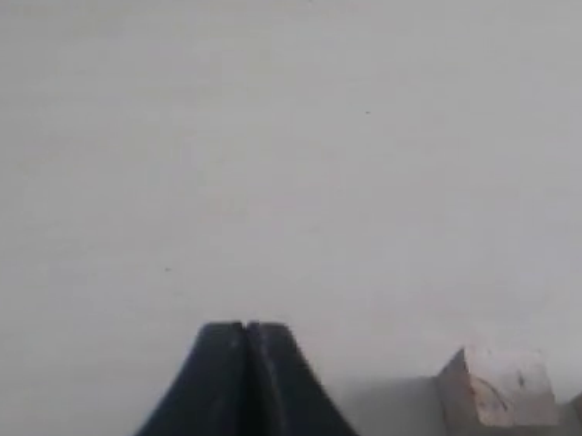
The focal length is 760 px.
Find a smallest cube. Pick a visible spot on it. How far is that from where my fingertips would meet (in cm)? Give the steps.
Where the fingertips would meet: pixel (254, 380), depth: about 12.0 cm
Smallest cube: pixel (497, 396), depth: about 35.9 cm
Ahead = object depth - fingertip depth = 35.9 - 12.0 = 23.9 cm
Right of the fingertips: about 11.7 cm
Down from the fingertips: about 7.1 cm
Straight-line distance = sqrt(ahead^2 + right^2 + down^2) = sqrt(23.9^2 + 11.7^2 + 7.1^2) = 27.5 cm
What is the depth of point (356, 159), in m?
0.488
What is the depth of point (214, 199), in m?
0.456
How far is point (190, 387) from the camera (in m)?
0.094
